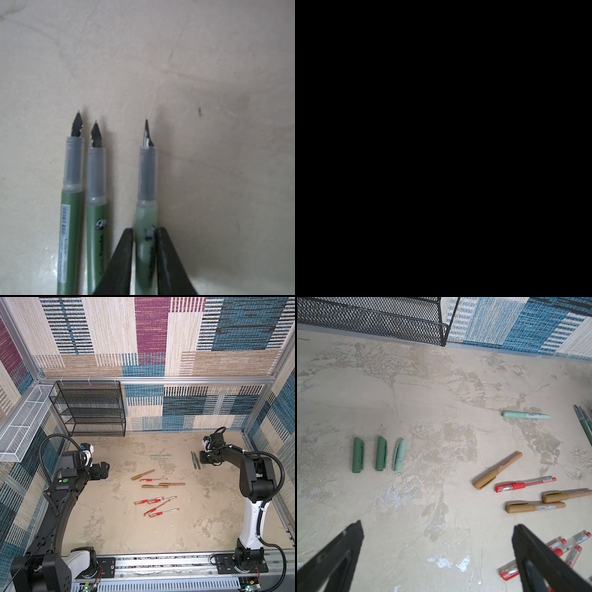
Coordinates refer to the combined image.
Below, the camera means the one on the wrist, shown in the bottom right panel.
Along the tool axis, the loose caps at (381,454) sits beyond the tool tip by 18.8 cm.
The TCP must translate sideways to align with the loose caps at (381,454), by 9.5 cm left.
